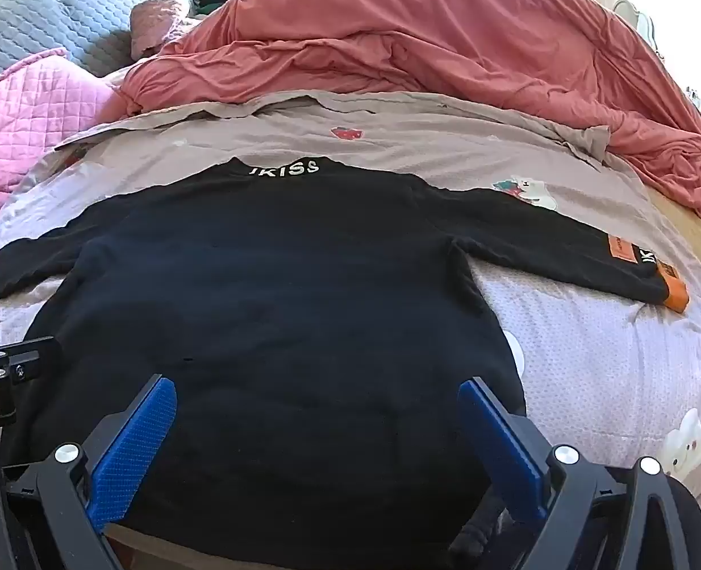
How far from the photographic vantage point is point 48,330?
219 millimetres

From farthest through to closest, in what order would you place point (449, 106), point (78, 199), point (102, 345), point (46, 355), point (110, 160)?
point (449, 106) → point (110, 160) → point (78, 199) → point (102, 345) → point (46, 355)

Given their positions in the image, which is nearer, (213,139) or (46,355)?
(46,355)

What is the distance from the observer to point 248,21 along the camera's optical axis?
24.16 inches

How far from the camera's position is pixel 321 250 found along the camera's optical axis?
33.0 centimetres

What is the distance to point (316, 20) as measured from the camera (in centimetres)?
60.2

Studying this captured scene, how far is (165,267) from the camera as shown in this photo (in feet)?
0.988

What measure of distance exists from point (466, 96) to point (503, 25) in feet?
0.798

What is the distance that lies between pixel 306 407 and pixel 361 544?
0.097 meters

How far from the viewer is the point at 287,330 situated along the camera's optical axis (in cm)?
25.7

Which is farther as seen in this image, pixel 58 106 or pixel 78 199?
pixel 58 106

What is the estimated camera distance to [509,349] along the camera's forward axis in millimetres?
239

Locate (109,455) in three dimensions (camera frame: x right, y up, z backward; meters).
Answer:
(-0.057, -0.042, -0.063)

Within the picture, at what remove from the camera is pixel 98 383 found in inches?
8.18

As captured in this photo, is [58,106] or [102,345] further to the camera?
[58,106]

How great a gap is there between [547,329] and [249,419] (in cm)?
24.8

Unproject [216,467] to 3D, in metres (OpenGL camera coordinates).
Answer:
(-0.080, -0.114, -0.182)

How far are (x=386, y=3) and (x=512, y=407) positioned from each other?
786 millimetres

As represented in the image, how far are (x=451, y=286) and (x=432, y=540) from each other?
0.664 ft

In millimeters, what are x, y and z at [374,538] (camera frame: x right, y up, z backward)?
(18, -150, -168)

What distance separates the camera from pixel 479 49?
0.625 meters

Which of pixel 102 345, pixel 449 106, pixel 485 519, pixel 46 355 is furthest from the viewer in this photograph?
pixel 449 106

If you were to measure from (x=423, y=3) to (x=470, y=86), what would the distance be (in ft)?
0.750
